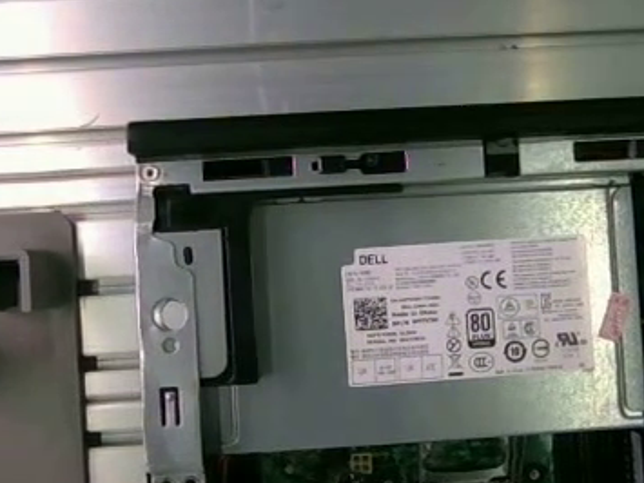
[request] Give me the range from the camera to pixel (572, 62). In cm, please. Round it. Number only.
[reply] 40
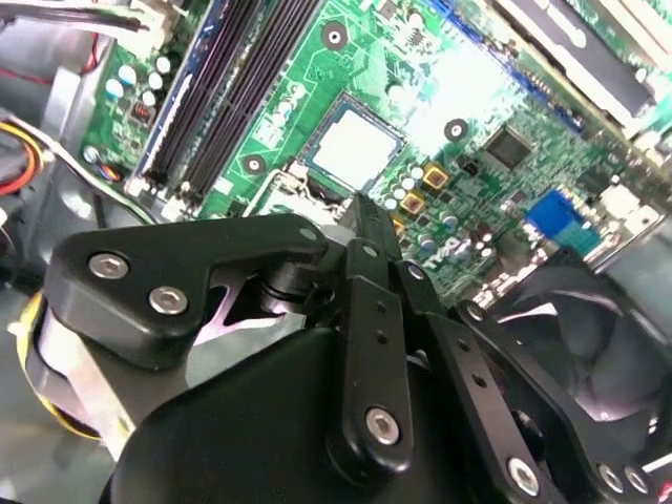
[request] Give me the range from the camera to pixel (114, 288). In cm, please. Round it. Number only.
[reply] 7
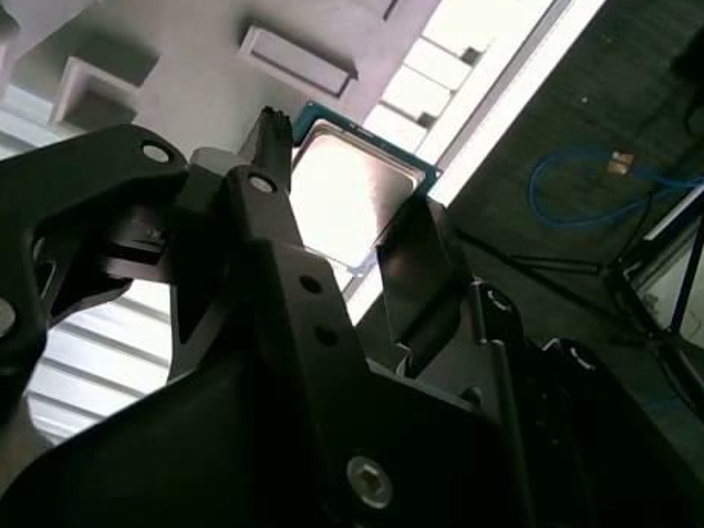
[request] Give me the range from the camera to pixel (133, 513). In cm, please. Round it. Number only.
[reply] 6
